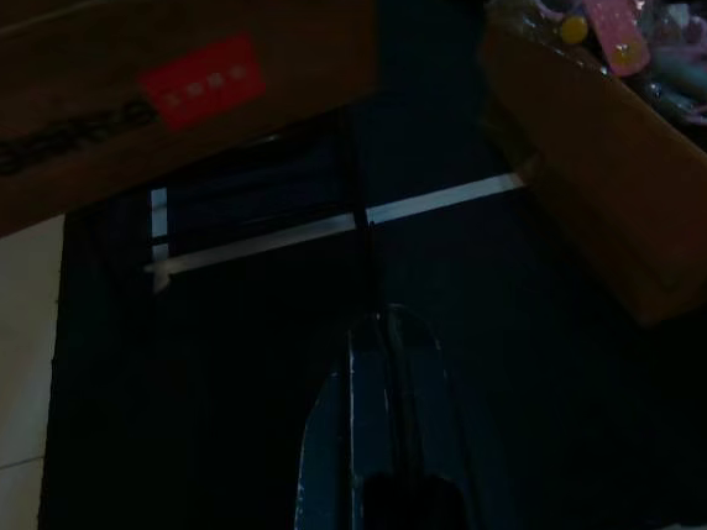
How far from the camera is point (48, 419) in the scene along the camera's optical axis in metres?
0.775

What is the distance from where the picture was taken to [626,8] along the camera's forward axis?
0.543m

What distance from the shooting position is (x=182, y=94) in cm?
40.8

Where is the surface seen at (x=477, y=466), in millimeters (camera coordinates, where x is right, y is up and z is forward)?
(16, -26, 66)

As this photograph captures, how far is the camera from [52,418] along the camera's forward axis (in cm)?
77.5

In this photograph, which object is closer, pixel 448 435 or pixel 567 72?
pixel 448 435

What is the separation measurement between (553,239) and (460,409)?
0.827 metres

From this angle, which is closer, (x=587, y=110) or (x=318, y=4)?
(x=318, y=4)

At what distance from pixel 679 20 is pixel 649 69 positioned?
84 millimetres

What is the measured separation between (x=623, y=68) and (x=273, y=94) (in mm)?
392

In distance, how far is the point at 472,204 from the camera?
88.4 centimetres

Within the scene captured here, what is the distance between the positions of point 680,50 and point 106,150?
0.606m

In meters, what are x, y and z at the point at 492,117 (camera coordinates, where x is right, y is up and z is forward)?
(0.243, 0.258, 0.881)

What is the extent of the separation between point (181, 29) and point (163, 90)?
5.5 centimetres

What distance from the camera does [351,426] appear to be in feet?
0.239

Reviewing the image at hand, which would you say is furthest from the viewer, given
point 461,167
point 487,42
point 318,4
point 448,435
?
point 461,167

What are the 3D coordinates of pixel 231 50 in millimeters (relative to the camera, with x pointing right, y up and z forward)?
(-97, 171, 395)

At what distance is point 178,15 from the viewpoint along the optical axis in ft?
1.157

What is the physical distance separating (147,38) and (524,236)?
2.169 ft

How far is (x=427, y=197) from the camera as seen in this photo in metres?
0.902

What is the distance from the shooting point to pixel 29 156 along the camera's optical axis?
396mm

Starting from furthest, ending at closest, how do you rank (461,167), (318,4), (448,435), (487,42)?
(461,167), (487,42), (318,4), (448,435)

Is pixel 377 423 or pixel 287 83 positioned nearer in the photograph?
pixel 377 423
